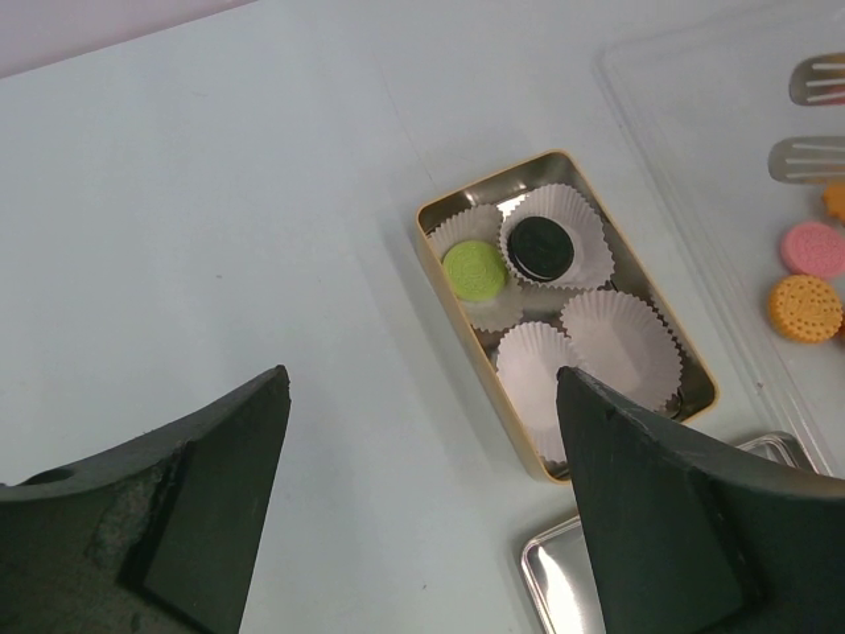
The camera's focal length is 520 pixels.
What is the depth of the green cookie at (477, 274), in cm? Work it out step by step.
Physical size: about 4.3 cm
Endpoints: (464, 242), (487, 298)
Size in pixels = sqrt((487 - 464)^2 + (298 - 242)^2) = 61 px
Depth = focal length * physical size / size in pixels = 520 * 4.3 / 61 = 36.7 cm
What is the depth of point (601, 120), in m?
0.41
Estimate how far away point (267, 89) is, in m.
0.42
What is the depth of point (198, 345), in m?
0.36
